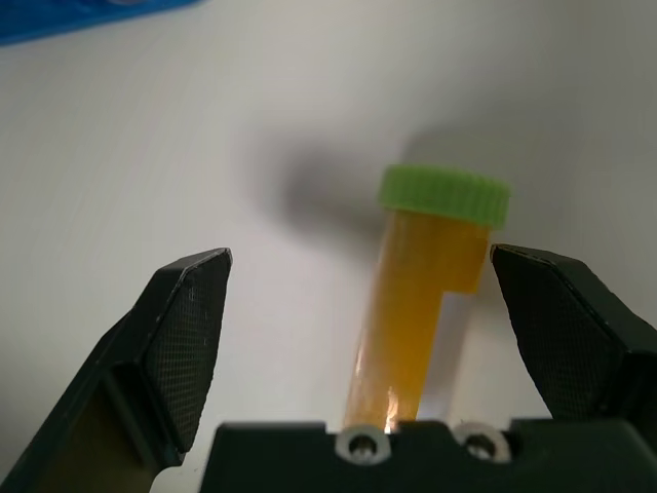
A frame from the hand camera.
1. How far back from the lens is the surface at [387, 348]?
The camera is 10.2cm from the surface at [387, 348].
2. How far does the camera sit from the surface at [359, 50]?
Roughly 12.4cm from the viewpoint.
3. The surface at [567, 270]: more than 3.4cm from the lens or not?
Yes
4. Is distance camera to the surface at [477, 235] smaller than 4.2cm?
No
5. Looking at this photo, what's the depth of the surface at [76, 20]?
That's 15.4cm.
